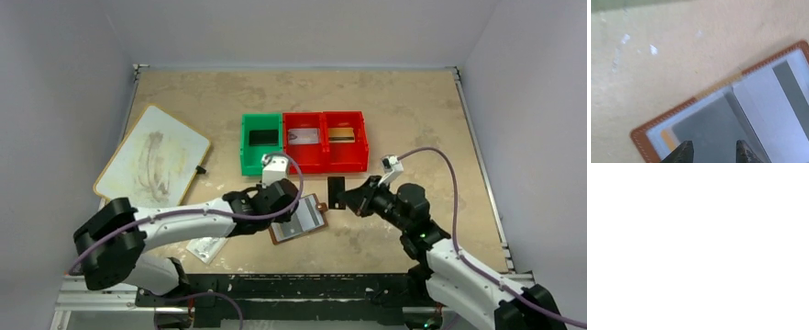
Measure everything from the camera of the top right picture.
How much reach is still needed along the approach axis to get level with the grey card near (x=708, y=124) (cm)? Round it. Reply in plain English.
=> The grey card near (x=708, y=124) is 4cm ahead.
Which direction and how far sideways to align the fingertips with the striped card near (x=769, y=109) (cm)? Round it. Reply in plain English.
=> Around 4cm right.
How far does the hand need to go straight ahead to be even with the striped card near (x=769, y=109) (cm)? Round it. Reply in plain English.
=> Around 5cm forward.
